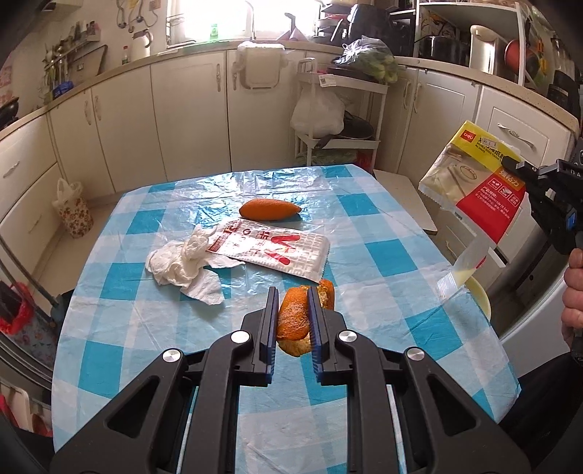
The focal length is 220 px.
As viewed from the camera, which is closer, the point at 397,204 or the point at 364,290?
the point at 364,290

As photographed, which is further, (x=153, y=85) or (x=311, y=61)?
(x=153, y=85)

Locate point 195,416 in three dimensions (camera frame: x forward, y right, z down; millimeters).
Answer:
(39, -24, 45)

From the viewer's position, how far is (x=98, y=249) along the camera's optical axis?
23.9 cm

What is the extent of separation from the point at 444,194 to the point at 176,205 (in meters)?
0.36

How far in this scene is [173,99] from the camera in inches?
31.97

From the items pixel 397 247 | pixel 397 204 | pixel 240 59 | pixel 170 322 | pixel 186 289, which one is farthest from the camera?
pixel 240 59

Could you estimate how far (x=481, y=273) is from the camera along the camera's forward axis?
1.656 ft

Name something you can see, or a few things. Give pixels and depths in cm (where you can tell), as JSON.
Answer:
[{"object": "red-and-white wrapper", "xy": [272, 249], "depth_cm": 26.0}, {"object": "blue-checked table", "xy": [364, 225], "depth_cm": 30.7}, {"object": "crumpled white tissue", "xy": [182, 264], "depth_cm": 22.4}, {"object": "yellow-and-red plastic package", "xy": [477, 181], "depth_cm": 15.2}, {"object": "patterned bag", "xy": [73, 208]}, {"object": "white trolley", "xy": [352, 144], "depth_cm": 90.7}]

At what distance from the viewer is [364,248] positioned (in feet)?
0.90

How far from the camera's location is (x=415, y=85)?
66.1 cm

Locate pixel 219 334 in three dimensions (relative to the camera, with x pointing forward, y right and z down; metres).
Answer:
(0.181, -0.063, 0.088)

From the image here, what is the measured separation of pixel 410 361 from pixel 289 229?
0.770 feet

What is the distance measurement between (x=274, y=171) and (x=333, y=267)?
0.23 metres

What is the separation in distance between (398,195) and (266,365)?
30.91 inches

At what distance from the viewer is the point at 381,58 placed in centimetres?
61.8

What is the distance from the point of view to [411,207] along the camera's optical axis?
0.67 m

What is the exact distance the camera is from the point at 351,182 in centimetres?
39.2
